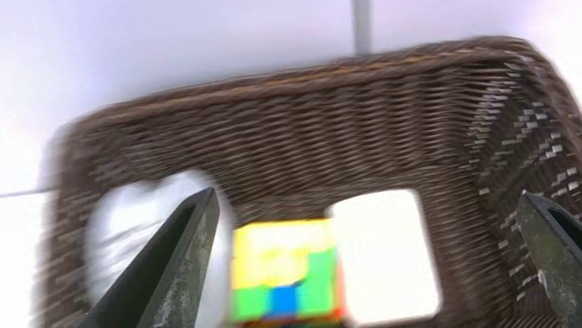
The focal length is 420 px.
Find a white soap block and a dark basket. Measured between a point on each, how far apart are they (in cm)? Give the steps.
White soap block: at (383, 245), depth ≈ 30.3 cm
Dark basket: at (447, 119), depth ≈ 28.8 cm
Offset in the image plane ≈ 9.8 cm
Depth offset = 30.3 − 28.8 = 1.5 cm
Total distance = √(offset in the image plane² + depth offset²) = √(9.8² + 1.5²) = 9.9 cm
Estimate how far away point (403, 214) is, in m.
0.312
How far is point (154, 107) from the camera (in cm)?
25.1
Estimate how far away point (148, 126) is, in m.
0.259
